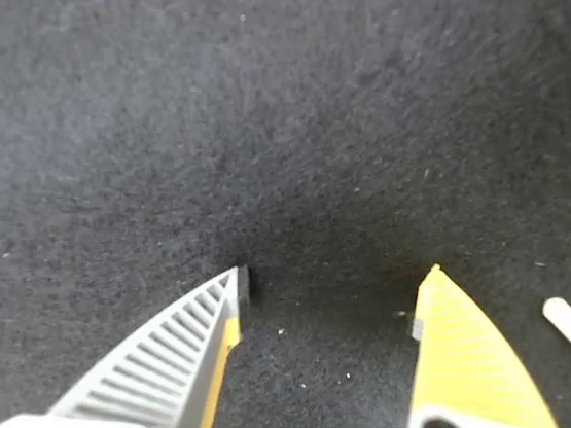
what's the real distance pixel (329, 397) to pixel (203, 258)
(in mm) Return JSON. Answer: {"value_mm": 47}
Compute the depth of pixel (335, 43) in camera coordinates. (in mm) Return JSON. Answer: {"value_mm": 72}
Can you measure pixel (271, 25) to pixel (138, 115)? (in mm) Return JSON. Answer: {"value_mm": 27}
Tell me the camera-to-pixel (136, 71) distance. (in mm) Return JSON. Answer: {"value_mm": 76}
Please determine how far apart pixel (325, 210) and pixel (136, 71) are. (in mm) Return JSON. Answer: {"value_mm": 40}
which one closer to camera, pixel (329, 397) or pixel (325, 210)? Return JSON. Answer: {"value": "pixel (325, 210)"}
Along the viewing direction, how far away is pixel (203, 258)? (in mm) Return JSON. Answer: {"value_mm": 91}
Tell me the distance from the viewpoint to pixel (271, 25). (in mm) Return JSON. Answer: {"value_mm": 71}
